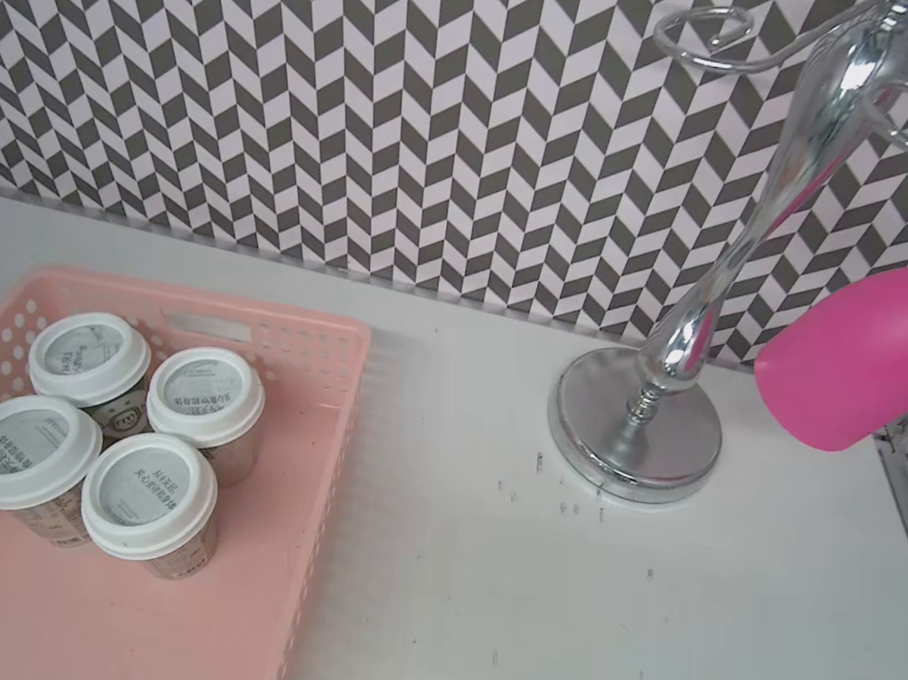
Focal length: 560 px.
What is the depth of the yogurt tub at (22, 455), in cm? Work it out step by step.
Actual span ≈ 7.1 cm
Edge pixels: (19, 519), (34, 395)
Span in pixels = sqrt((34 - 19)^2 + (519 - 395)^2) = 125 px
Depth = focal length * actual span / span in pixels = 560 * 7.1 / 125 = 31.8 cm
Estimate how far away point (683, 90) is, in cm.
41.3
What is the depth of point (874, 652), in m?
0.411
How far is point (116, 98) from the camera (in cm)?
50.8
